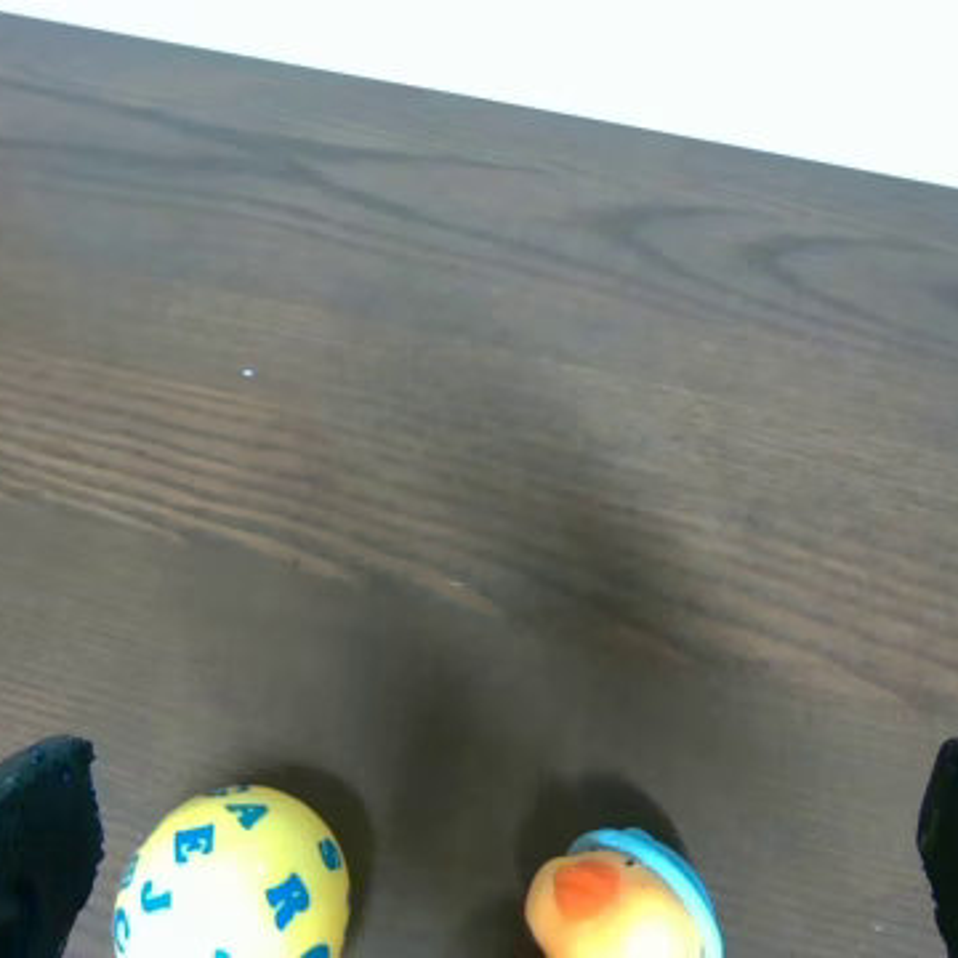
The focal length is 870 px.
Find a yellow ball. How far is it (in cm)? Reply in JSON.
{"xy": [235, 882], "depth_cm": 23.1}
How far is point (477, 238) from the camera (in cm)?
47.8
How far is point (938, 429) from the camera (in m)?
0.420
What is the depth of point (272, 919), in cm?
23.0
